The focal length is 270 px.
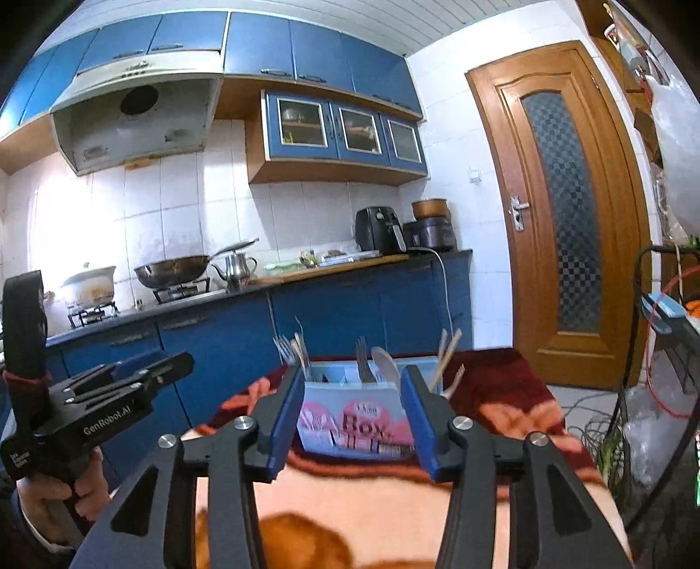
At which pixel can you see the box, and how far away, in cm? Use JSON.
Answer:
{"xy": [355, 420], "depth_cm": 28.8}

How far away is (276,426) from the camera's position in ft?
0.269

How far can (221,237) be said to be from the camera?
1.187m

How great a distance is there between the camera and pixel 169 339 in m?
0.664

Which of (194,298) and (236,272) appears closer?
(194,298)

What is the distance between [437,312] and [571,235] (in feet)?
2.774

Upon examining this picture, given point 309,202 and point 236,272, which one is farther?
point 309,202

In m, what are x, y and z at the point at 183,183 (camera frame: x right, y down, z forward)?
(-0.832, -0.596, 1.042)

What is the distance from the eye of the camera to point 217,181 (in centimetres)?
114.3

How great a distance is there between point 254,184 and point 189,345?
0.944 metres

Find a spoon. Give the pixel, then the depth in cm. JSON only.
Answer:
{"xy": [387, 366], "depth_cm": 31.5}

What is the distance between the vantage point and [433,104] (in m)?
1.376

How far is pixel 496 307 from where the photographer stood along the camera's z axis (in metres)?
1.469

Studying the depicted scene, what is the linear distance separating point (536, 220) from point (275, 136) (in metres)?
1.318

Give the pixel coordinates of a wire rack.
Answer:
(656, 372)

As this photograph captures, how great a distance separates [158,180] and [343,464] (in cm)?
140.5

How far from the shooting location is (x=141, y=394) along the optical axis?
0.368ft

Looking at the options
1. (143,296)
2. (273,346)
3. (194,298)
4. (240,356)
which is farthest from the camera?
(143,296)

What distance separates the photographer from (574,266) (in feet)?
3.219

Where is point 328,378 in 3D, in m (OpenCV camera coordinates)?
(-0.030, 0.102, 0.357)
